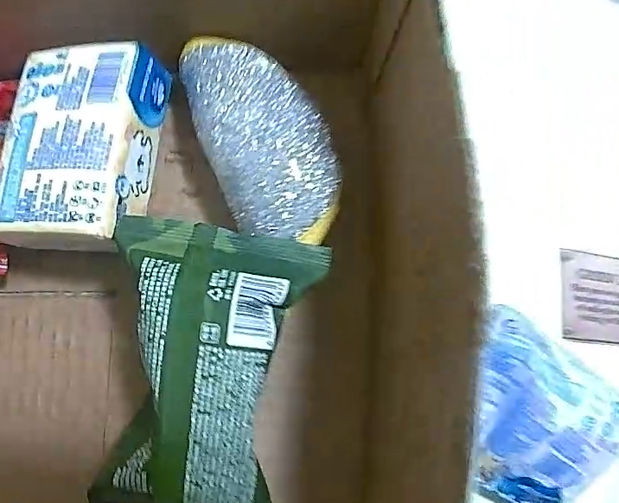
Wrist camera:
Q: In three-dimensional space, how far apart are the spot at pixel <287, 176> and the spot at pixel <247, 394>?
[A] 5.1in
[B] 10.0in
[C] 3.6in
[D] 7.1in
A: [C] 3.6in
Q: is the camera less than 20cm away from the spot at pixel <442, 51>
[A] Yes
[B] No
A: [A] Yes
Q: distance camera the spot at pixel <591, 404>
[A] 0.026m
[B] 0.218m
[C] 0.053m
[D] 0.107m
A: [B] 0.218m
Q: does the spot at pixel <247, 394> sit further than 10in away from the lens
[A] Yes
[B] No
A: [B] No
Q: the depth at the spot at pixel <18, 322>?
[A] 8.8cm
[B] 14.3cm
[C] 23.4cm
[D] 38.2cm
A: [C] 23.4cm
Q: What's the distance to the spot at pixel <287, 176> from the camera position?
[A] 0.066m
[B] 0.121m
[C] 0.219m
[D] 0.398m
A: [C] 0.219m
